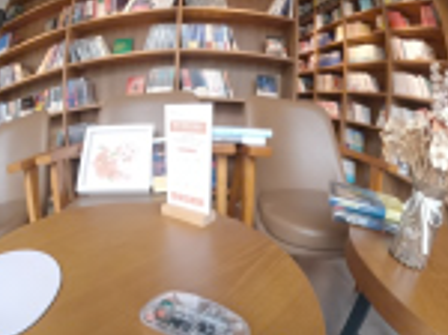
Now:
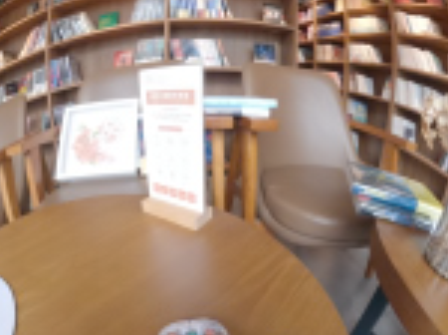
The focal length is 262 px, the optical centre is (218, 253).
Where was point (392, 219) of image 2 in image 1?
[364, 225]
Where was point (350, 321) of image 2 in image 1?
[339, 327]
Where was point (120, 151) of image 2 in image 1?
[136, 170]
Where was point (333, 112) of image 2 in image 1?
[324, 140]
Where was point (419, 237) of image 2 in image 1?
[389, 239]
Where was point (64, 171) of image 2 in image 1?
[84, 184]
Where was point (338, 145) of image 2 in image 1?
[329, 170]
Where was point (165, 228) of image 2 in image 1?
[179, 225]
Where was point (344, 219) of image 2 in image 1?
[328, 231]
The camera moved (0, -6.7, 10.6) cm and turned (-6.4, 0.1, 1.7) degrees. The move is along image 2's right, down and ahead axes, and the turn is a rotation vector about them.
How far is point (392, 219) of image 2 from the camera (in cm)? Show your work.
Match in image 1: (364, 225)
Lens distortion: too large to triangulate
Depth by eye ≈ 40.3 cm
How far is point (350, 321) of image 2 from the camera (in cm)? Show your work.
Match in image 1: (339, 327)
Lens distortion: too large to triangulate
Depth by eye ≈ 92.1 cm
